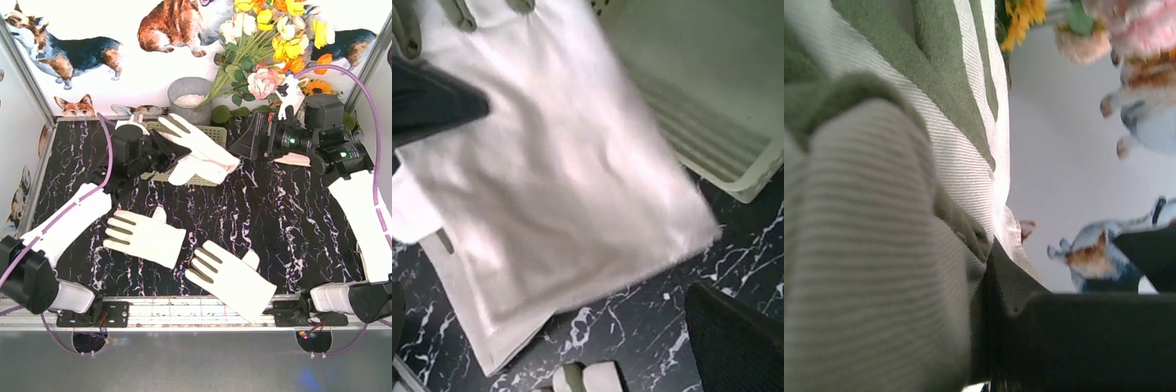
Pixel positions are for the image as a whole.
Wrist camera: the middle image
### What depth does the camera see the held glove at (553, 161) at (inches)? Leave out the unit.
10.1

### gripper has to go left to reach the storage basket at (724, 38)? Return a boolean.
false

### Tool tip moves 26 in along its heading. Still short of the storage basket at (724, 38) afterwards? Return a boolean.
false

